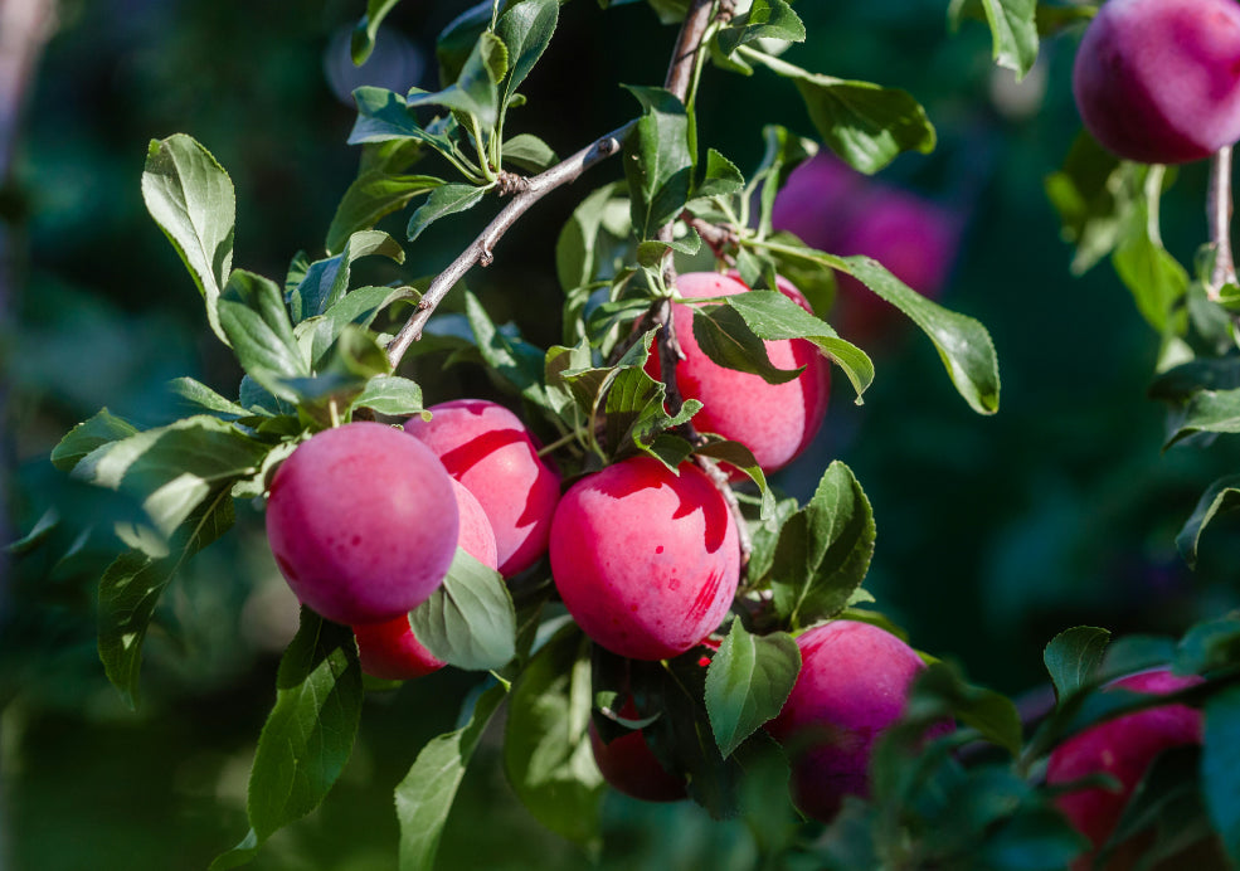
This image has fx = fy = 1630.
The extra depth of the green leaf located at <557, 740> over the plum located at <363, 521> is 10 cm.
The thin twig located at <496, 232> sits 34 cm from the camera.
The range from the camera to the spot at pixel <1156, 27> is 42 cm.
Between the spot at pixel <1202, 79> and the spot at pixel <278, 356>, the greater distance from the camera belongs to the spot at pixel <1202, 79>.
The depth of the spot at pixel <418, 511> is 31 cm.
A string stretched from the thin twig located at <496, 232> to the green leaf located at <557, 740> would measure 14 cm.
